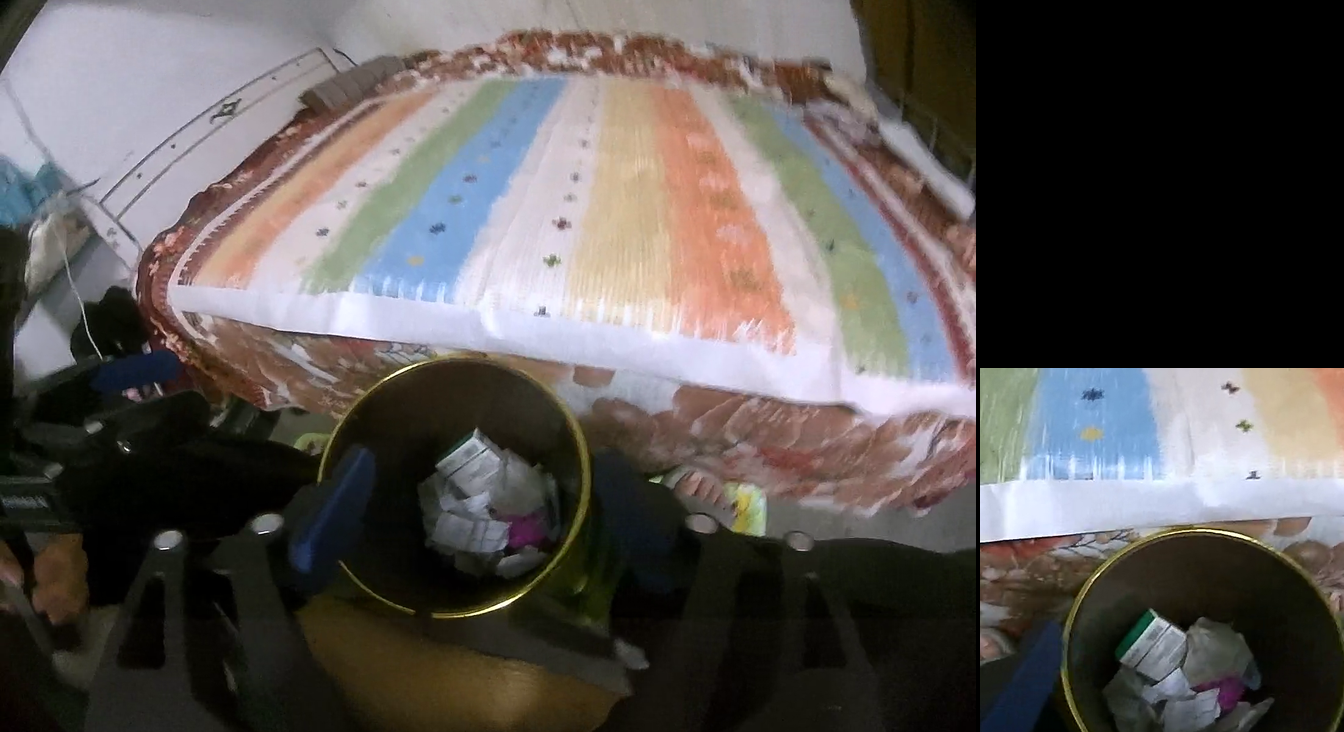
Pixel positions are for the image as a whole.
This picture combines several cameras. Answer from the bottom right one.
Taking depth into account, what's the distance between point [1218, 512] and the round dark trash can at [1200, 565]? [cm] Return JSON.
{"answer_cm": 7.4}
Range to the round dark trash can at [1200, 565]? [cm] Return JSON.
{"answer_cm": 42.0}
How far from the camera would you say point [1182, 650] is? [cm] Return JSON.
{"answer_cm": 49.5}
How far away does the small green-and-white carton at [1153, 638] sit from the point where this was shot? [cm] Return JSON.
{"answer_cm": 47.0}
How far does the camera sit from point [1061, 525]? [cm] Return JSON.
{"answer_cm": 33.7}
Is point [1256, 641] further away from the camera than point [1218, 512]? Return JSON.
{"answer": true}
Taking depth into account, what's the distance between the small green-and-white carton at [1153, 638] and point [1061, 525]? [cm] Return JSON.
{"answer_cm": 19.6}
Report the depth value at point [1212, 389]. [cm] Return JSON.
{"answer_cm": 40.0}
